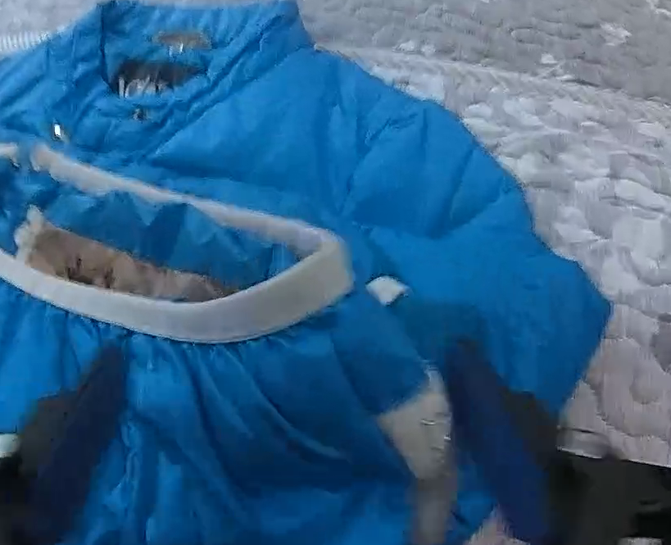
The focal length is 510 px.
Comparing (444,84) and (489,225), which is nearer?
(489,225)

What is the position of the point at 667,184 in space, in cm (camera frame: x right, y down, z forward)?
(16.6, -3.7, 20.7)

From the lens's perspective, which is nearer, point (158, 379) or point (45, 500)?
point (45, 500)

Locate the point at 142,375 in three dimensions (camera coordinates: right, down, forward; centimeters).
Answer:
(-6.2, 3.5, 15.3)

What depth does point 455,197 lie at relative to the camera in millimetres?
192

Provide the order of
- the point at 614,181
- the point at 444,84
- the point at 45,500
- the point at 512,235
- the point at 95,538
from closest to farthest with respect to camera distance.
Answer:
the point at 45,500
the point at 95,538
the point at 512,235
the point at 614,181
the point at 444,84

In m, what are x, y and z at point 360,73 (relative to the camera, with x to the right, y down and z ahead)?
(0.014, -0.101, 0.241)

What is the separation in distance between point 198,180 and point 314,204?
0.196 ft

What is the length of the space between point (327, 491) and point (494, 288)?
0.082m

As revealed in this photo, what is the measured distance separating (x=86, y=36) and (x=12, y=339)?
0.795 ft

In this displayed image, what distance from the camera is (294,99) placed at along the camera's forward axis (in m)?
0.233

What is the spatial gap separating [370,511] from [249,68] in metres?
0.221

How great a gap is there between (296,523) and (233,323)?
6.5 cm

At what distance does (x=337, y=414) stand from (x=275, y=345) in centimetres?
2.8

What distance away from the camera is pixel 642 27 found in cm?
25.4

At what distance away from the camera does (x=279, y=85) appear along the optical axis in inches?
9.41

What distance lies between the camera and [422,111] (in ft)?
0.710

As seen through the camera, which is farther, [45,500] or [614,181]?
[614,181]

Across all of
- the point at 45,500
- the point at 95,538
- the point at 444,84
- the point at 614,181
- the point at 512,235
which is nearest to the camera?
the point at 45,500

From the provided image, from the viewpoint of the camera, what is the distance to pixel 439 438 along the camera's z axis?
0.131m

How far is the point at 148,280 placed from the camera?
0.173m

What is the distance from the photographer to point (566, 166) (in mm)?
221

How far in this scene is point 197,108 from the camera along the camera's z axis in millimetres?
248
